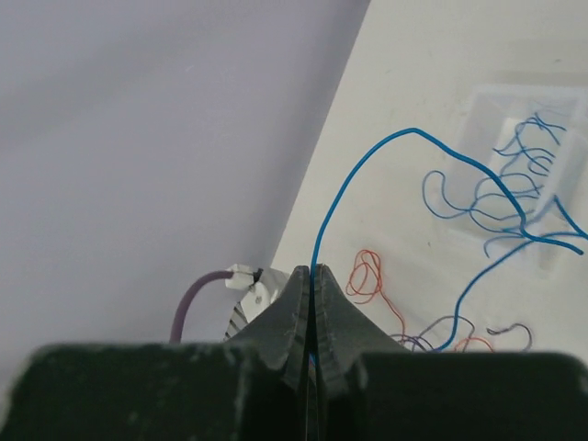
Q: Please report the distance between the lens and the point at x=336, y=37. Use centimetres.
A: 72.2 cm
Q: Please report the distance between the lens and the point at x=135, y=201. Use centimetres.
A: 63.4 cm
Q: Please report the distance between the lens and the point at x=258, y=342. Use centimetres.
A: 7.7 cm
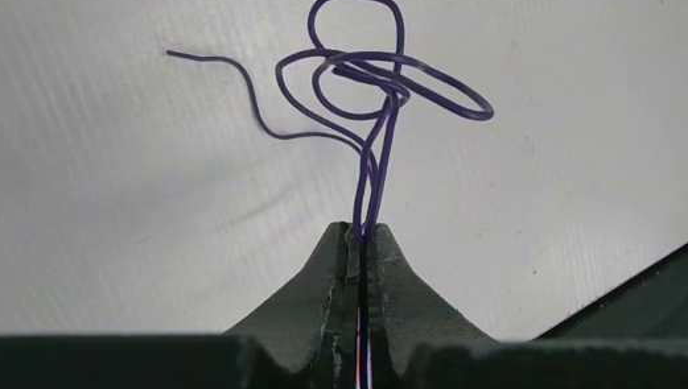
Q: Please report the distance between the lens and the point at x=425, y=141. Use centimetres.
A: 28.2 cm
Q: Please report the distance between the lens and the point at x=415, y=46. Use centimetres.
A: 26.9 cm
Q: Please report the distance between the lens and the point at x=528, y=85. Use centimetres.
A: 30.0 cm
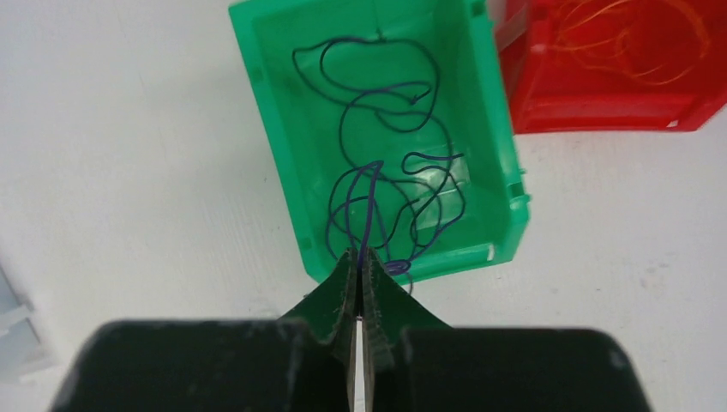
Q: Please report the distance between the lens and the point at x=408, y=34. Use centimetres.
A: 24.3 cm
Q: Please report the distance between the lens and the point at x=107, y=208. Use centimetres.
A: 28.3 cm
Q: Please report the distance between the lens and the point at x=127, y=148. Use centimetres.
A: 27.4 cm
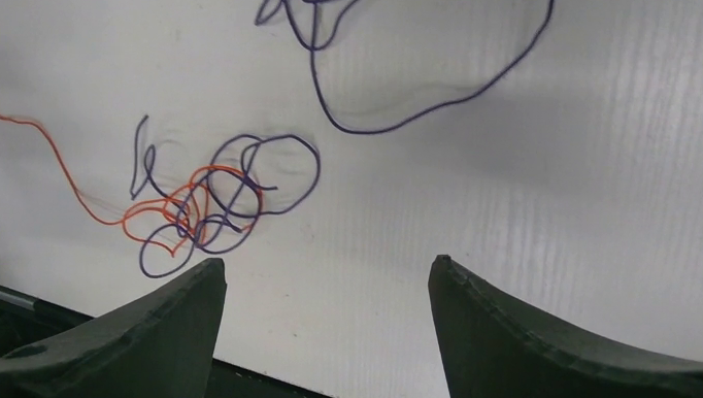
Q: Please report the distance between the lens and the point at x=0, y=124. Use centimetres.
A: 35.5 cm
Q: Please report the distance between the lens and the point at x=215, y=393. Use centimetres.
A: 34.1 cm
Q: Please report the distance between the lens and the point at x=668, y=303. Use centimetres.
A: 19.6 cm
